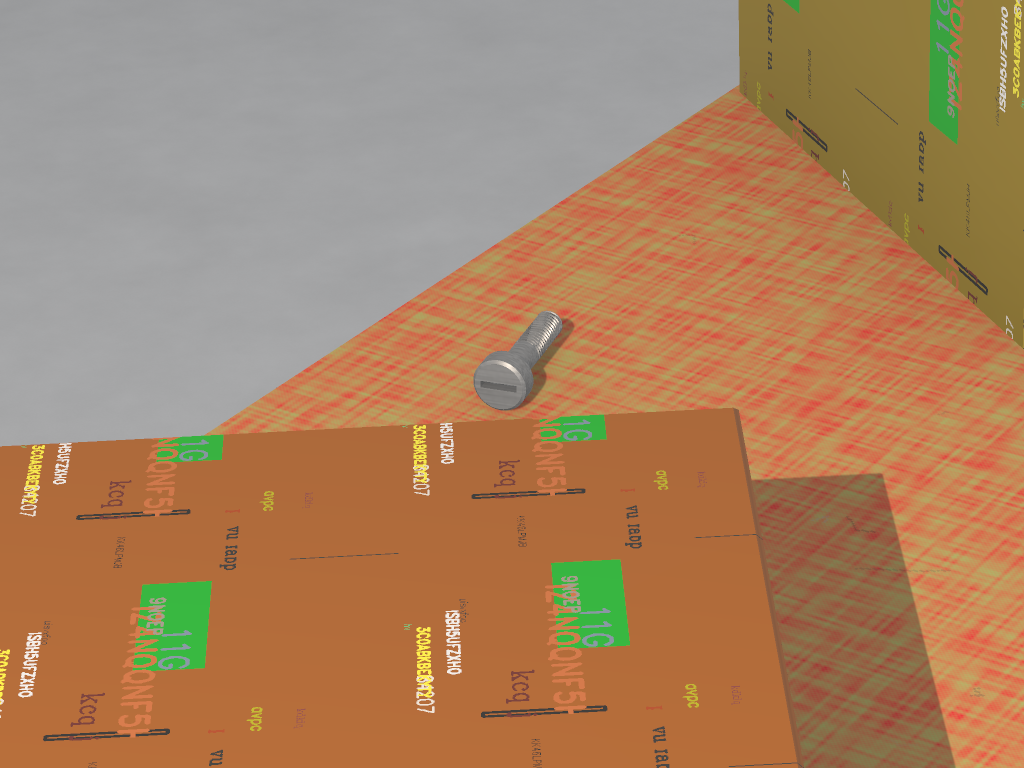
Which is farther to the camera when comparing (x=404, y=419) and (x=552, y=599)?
(x=404, y=419)

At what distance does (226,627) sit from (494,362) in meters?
0.171

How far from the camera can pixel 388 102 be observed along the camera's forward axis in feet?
7.319

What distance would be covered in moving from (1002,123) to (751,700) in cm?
21.2

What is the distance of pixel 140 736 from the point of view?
41.3cm

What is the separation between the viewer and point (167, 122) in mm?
2218

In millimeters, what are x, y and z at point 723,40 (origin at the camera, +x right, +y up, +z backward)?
(135, 220, -2295)

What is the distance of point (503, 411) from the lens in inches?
23.71

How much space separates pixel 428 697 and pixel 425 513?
0.140ft

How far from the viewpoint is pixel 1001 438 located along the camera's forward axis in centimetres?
58.7

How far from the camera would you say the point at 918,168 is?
0.638 m

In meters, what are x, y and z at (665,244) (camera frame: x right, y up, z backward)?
(0.028, 0.025, -0.656)

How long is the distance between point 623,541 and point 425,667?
3.6 cm

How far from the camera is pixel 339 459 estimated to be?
0.468 metres

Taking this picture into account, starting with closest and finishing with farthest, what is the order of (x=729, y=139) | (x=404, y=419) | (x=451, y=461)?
1. (x=451, y=461)
2. (x=404, y=419)
3. (x=729, y=139)

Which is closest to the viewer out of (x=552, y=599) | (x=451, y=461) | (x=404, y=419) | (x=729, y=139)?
(x=552, y=599)

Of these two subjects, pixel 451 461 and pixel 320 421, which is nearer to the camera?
pixel 451 461

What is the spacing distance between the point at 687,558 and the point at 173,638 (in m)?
0.064

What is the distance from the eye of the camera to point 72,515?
0.459 m

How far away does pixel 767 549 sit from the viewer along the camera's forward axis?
55.9 centimetres

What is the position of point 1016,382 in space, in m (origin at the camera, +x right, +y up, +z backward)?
(0.085, 0.000, -0.604)

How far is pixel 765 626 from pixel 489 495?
0.047 m

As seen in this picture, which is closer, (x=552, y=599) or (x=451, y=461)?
(x=552, y=599)
